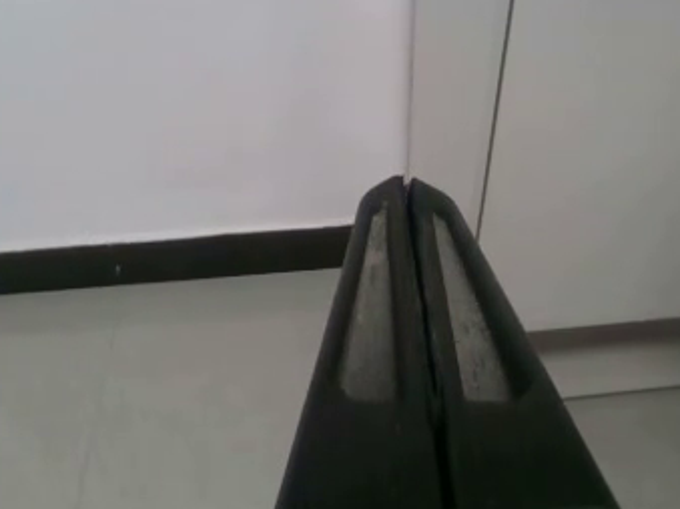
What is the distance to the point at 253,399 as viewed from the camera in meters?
0.73

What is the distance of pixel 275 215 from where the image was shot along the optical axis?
0.79m

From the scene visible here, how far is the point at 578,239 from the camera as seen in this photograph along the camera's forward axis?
1.806ft

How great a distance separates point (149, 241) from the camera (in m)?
0.78

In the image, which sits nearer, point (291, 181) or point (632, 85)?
point (632, 85)

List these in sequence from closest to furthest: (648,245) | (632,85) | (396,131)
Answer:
(632,85) → (648,245) → (396,131)

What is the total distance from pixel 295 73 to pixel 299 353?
316mm

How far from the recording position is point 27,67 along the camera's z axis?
0.65 meters

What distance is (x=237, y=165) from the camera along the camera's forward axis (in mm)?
740

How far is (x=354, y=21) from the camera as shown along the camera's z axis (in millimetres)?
653

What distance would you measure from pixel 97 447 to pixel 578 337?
21.47 inches

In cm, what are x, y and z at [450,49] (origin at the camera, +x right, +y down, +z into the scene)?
(7.3, -13.7, 42.5)

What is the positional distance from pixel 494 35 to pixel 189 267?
1.669 ft

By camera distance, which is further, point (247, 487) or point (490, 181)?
point (247, 487)

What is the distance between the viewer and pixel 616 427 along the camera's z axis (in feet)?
2.33

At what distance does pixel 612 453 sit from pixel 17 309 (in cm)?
70.3

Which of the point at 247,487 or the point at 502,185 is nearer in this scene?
the point at 502,185

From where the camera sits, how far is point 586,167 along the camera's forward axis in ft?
1.63

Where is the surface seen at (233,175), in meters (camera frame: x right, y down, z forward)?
(-0.121, -0.092, 0.749)

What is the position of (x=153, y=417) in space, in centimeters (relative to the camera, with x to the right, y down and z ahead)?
(-20.0, 17.5, 71.1)

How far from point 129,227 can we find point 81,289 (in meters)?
0.11

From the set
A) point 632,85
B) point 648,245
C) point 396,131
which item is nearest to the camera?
point 632,85

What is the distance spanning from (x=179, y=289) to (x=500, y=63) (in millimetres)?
521
